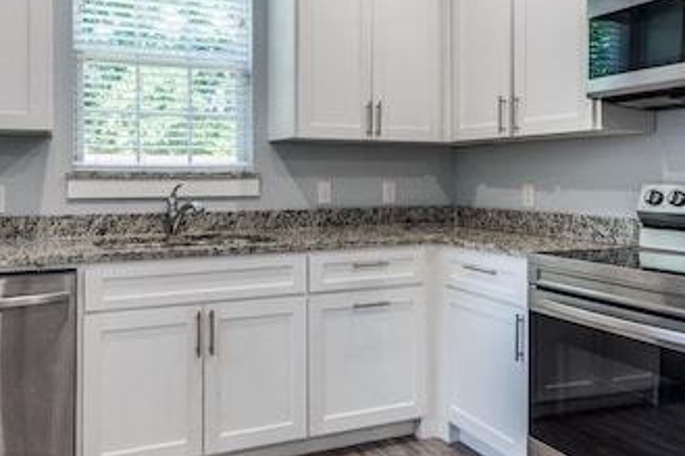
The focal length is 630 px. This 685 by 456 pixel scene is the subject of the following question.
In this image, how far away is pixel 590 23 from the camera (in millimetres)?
2443

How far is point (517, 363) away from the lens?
258 cm

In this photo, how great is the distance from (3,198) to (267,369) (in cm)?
135

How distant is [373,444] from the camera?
298 cm

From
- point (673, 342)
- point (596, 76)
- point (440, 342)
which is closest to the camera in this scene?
point (673, 342)

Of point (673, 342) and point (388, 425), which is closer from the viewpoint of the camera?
point (673, 342)

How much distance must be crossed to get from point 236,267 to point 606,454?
141 cm

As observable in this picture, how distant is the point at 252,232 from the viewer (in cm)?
312

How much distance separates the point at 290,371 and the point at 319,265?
17.7 inches

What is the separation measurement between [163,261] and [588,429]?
5.18 ft

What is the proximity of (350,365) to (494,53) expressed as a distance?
5.11 ft

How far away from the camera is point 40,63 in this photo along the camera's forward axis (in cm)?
235

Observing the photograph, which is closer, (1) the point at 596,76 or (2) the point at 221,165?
(1) the point at 596,76

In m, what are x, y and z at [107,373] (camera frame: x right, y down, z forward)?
(-0.87, 0.53, 2.33)

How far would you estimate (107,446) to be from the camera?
7.71 ft

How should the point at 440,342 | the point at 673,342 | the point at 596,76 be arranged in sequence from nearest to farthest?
the point at 673,342
the point at 596,76
the point at 440,342

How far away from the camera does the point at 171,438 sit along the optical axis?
2.47 m

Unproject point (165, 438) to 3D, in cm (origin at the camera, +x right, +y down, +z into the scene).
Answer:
(-68, 79, 245)

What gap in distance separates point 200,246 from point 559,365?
1371 millimetres

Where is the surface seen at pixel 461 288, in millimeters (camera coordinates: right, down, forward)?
(500, 248, 2855)

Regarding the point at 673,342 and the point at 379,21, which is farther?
the point at 379,21

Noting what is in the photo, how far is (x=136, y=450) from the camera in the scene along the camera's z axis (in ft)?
7.88

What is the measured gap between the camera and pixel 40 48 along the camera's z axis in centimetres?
235
